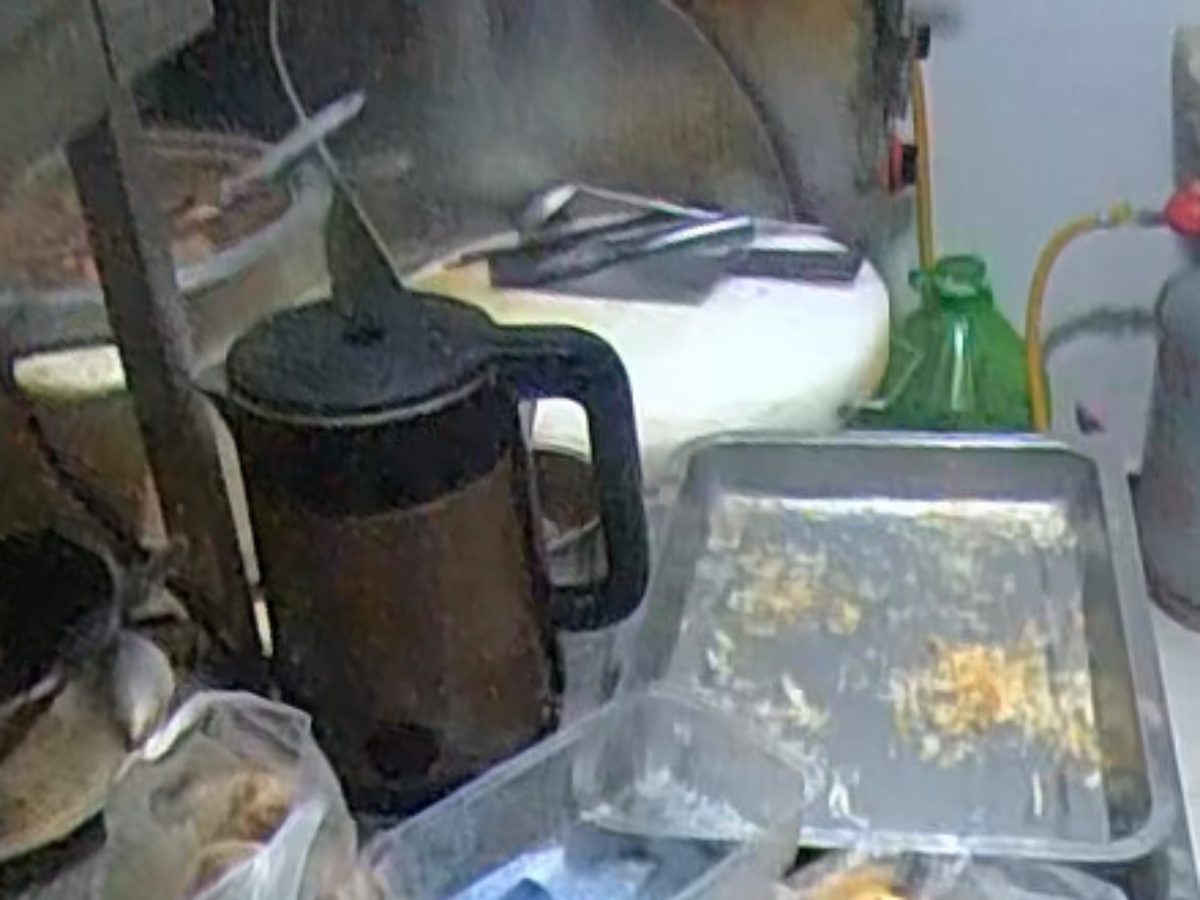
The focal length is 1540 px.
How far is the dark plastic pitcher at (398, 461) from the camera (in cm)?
81.7
